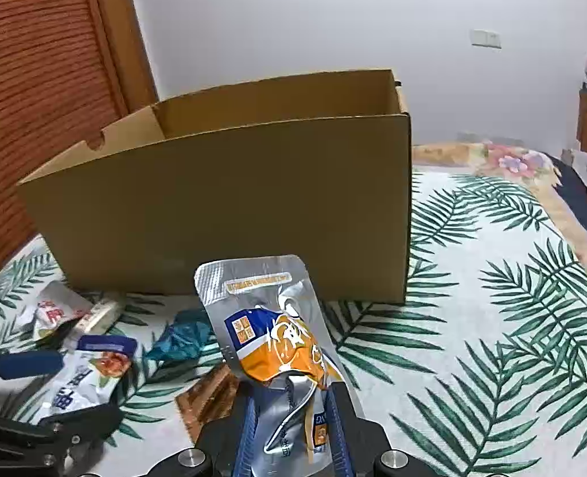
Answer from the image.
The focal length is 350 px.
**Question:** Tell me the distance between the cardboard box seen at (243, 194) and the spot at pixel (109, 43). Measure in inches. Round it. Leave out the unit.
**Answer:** 48

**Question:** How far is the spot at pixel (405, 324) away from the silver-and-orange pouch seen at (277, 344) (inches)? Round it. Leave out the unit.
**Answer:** 5

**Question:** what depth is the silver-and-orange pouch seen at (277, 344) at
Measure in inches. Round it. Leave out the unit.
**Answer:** 4

